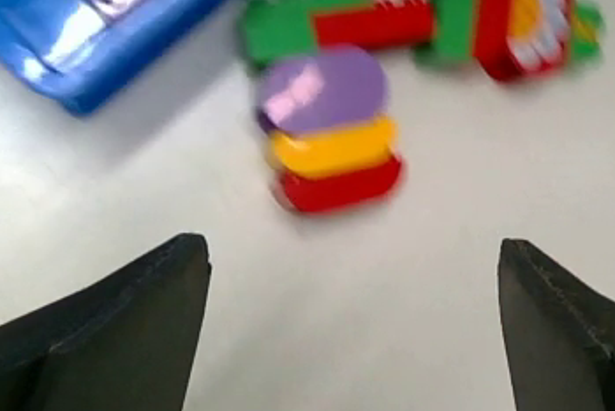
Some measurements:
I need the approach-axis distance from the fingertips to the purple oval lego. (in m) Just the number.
0.164
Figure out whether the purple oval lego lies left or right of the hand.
left
